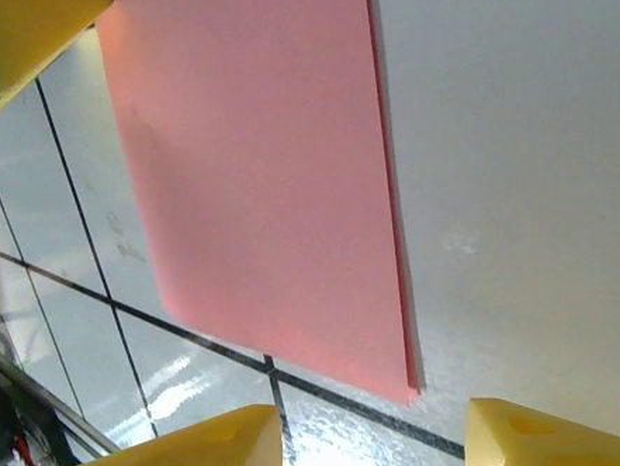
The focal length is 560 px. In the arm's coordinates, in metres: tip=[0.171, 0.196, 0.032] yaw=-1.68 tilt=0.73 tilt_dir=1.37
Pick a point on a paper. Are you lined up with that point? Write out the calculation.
Paper: at (246, 123)
Where the gripper would land if lowered straight down: (449, 364)
Offset right in the image ≈ -0.053 m
Offset up in the image ≈ 0.041 m
Image right, in the arm's axes = (cos(yaw), sin(yaw)) = (cos(-1.68), sin(-1.68)) = (-0.109, -0.994)
Image up, in the arm's axes = (-sin(yaw), cos(yaw)) = (0.994, -0.109)
Move = offset right * image right + offset up * image up = -0.053 * (-0.109, -0.994) + 0.041 * (0.994, -0.109) = (0.047, 0.048) m
Target = tip + move = (0.171, 0.196) + (0.047, 0.048) = (0.218, 0.244) m
Distance to move = sqrt(0.047^2 + 0.048^2) = 0.067 m
Lined up (within 0.02 m)? 0.067 >= 0.02, so no
